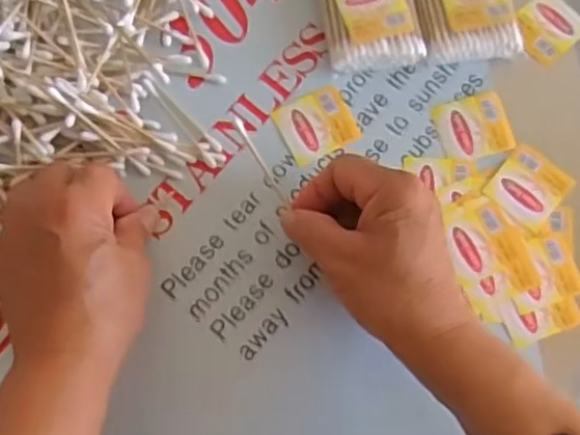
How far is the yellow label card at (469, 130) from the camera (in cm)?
41.6
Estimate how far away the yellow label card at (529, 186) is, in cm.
40.7
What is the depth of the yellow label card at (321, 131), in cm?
41.5
